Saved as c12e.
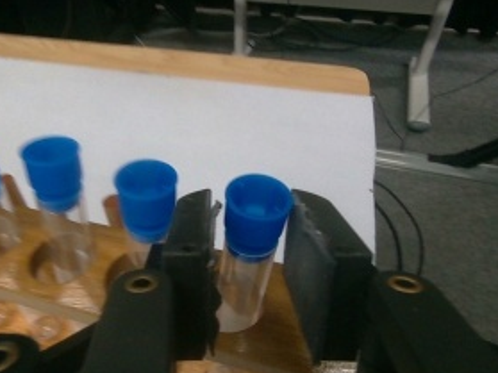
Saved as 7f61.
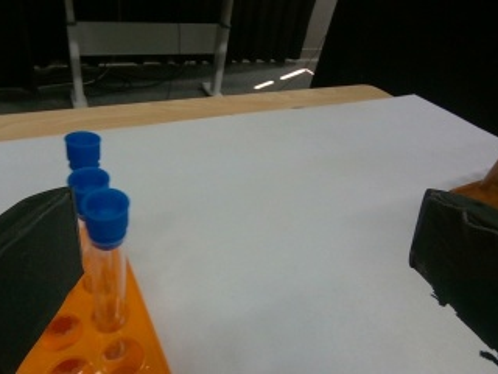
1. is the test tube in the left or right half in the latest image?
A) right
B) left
B
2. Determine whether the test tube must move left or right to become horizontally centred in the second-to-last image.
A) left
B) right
B
